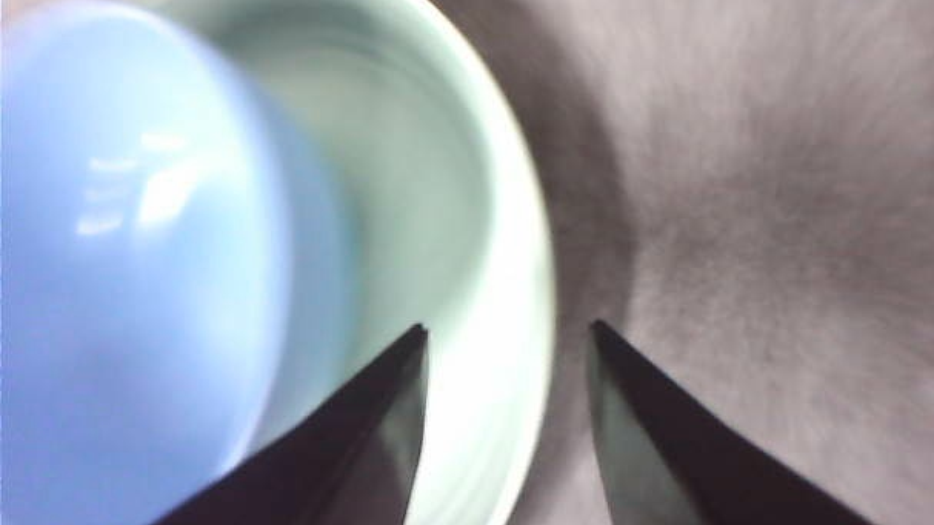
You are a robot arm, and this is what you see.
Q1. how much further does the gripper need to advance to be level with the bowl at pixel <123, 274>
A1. Still 9 centimeters.

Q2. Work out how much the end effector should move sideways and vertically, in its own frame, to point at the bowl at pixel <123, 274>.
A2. Go 12 centimeters to the left and 3 centimeters down.

